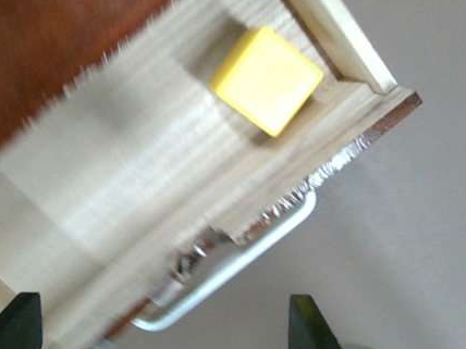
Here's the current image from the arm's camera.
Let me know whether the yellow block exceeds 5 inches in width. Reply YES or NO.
NO

